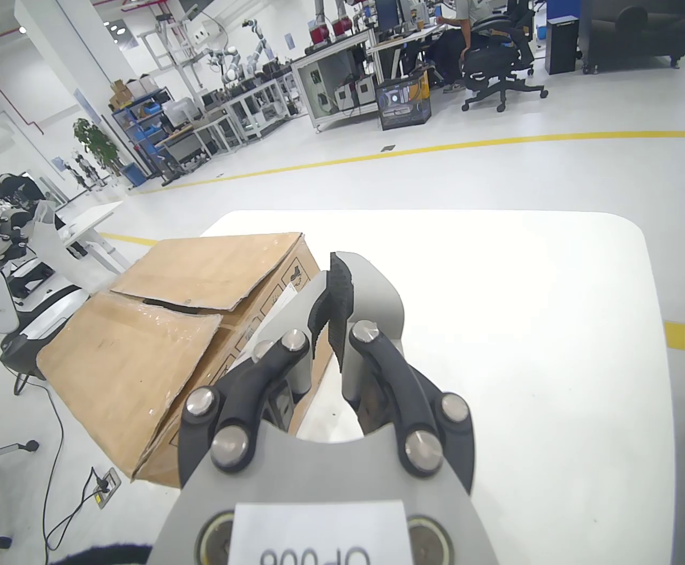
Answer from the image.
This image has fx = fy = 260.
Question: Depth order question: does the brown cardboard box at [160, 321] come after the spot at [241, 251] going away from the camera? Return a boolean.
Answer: false

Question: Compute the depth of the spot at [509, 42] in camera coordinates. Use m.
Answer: 2.020 m

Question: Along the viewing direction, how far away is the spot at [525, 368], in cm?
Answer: 25.5 cm

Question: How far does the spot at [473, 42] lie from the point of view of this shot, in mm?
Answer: 2402 mm

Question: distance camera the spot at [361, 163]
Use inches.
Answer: 90.8 in

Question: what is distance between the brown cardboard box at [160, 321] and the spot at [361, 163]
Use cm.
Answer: 234.5 cm

